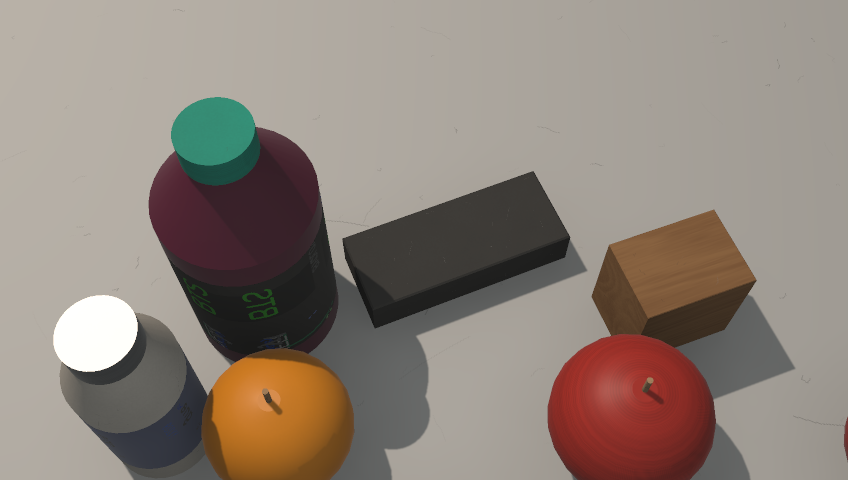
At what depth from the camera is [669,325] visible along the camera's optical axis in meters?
0.429

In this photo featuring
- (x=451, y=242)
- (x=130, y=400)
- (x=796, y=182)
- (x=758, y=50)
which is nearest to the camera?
(x=130, y=400)

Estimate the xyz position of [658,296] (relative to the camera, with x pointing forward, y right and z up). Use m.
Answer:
(0.415, 0.100, -0.024)

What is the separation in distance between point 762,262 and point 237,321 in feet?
0.848

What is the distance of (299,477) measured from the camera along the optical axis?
38.8cm

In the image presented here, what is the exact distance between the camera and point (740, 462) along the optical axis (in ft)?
1.423

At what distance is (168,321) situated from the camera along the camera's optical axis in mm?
468

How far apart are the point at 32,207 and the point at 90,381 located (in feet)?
0.598

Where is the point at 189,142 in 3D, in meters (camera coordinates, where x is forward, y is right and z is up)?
(0.346, -0.083, 0.035)

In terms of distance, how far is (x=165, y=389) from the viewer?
0.370 meters

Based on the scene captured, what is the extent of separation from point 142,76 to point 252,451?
0.829 ft

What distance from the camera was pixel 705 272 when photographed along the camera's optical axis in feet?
1.381

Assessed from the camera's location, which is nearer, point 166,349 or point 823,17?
point 166,349

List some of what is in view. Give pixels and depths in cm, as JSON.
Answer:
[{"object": "block", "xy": [673, 281], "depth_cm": 41.9}, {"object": "bottle", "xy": [131, 385], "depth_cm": 35.9}]

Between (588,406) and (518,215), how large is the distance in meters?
0.117

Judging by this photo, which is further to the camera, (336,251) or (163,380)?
(336,251)

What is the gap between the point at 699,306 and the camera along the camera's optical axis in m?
0.421

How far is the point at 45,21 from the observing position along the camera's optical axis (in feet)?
1.841
